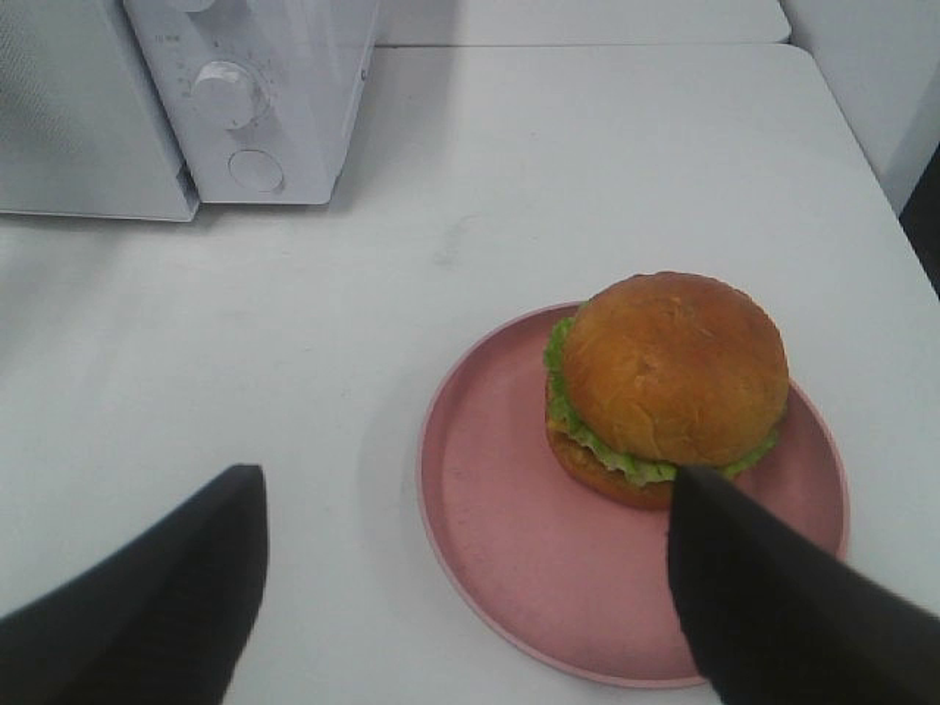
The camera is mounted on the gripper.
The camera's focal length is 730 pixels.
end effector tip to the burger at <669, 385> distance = 20.2 centimetres
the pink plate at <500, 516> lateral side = Right
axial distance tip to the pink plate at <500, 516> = 21.3 centimetres
